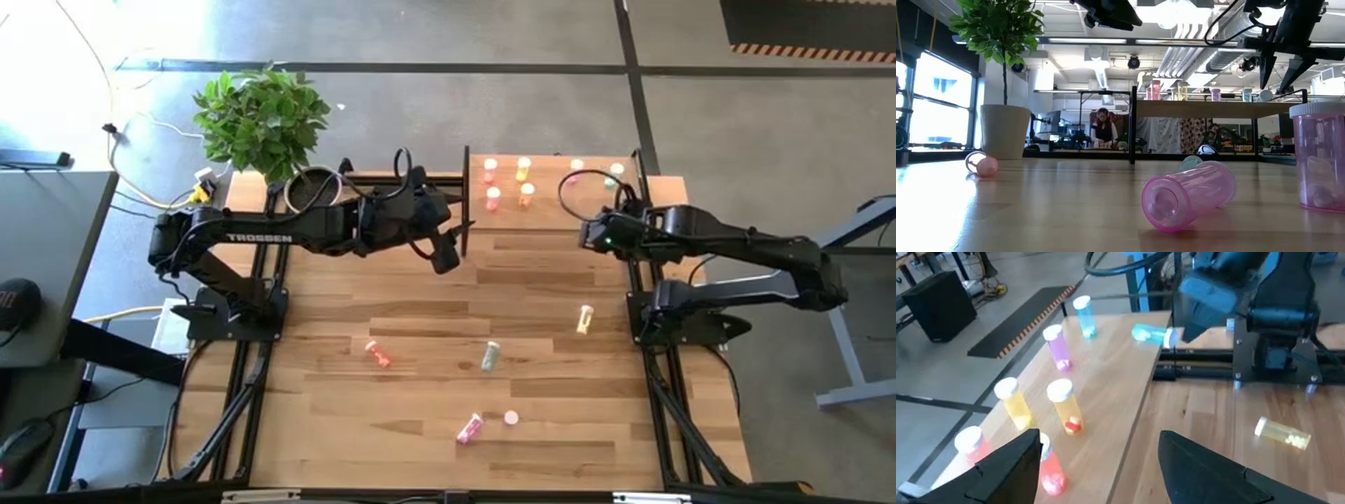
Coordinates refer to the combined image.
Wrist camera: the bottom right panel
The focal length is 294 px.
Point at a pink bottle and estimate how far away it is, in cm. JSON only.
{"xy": [1058, 347], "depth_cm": 40.9}
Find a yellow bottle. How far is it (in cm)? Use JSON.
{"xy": [1010, 402], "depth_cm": 32.9}
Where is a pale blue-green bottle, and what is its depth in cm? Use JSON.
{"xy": [1084, 316], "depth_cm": 46.2}
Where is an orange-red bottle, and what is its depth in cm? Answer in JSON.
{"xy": [1051, 472], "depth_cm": 25.7}
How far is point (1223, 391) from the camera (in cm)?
51.4
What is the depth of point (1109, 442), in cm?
30.5
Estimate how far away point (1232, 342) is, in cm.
60.7
